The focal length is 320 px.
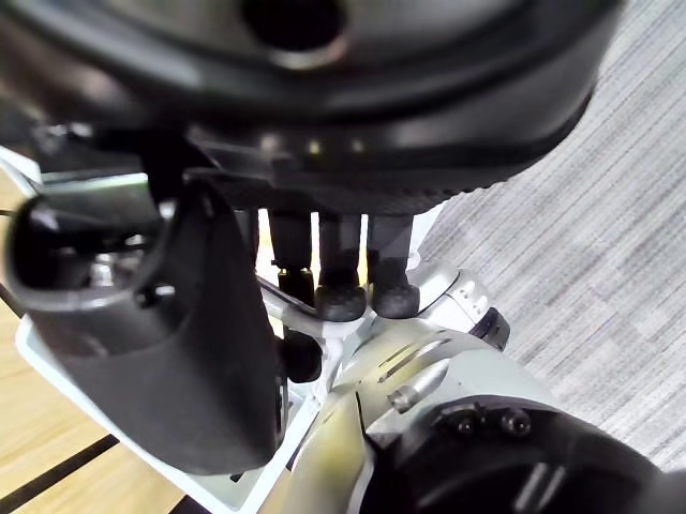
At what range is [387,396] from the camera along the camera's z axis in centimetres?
10.6

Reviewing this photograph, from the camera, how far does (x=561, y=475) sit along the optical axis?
6.8cm

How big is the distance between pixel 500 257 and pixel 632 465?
2.019 ft

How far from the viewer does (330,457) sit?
10.2 cm

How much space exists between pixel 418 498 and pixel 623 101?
2.593 feet

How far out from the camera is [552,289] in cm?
62.1

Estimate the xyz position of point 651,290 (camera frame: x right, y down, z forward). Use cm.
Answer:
(56.2, 5.3, 59.2)

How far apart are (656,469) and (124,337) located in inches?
4.45

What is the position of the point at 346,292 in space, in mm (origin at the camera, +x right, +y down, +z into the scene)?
(-1, 12, 126)

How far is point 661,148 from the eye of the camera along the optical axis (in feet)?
1.893

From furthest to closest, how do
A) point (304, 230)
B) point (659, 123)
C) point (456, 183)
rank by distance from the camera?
point (659, 123)
point (304, 230)
point (456, 183)

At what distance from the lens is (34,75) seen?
38 millimetres

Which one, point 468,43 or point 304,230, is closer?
point 468,43

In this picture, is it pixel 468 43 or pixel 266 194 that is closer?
pixel 468 43

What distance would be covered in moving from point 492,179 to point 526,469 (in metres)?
0.063

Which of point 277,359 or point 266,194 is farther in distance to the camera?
point 277,359

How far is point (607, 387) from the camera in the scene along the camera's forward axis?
615mm

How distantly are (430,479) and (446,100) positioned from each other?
80 millimetres

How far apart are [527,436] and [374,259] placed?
0.238 feet

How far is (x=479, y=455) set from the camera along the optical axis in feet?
0.249

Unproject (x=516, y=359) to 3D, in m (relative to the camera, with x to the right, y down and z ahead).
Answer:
(0.332, 0.193, 0.639)

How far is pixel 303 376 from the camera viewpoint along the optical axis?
0.128 meters

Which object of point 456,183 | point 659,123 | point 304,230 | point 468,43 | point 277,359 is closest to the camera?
point 468,43
